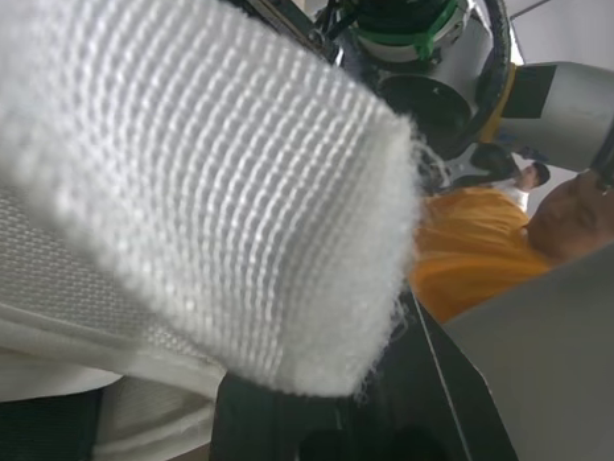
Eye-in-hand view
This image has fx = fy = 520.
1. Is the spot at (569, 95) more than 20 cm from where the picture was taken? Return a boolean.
true
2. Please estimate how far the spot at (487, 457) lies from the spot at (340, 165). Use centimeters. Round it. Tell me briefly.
The spot at (487, 457) and the spot at (340, 165) sit about 4 cm from each other.
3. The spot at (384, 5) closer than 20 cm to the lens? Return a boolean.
false
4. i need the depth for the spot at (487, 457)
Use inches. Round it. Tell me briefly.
The camera is separated from the spot at (487, 457) by 2 in.
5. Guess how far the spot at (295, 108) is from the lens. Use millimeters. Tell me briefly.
The spot at (295, 108) sits 61 mm from the camera.
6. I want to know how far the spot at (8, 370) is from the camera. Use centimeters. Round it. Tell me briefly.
Looking through the camera, the spot at (8, 370) is about 10 cm away.
